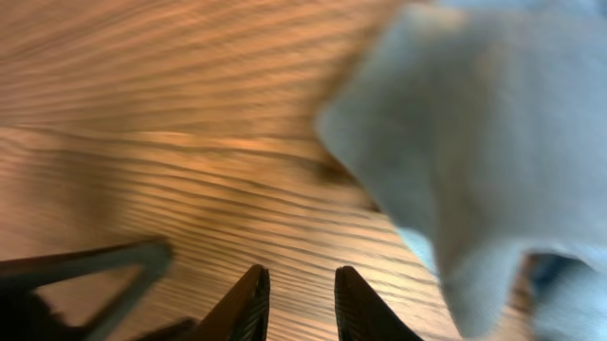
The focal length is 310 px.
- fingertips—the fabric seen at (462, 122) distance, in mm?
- That's about 72 mm.
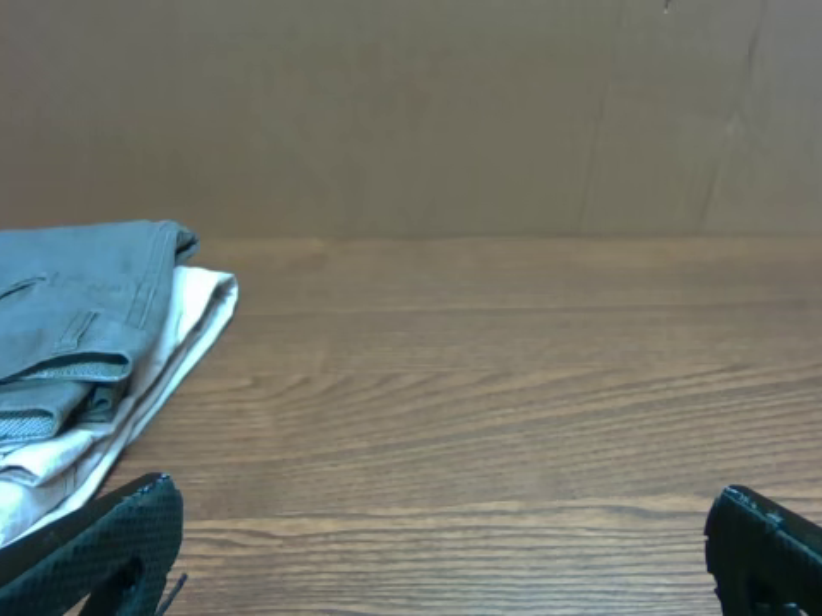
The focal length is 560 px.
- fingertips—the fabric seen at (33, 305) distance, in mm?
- That's about 331 mm.
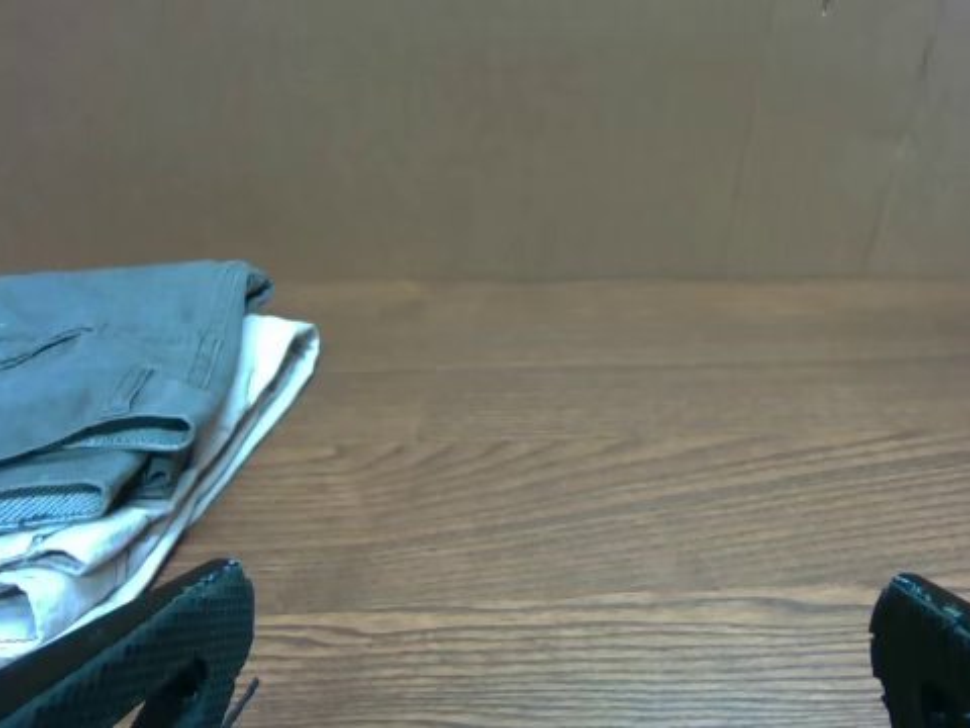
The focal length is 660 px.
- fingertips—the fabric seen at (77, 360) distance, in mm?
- That's about 331 mm.
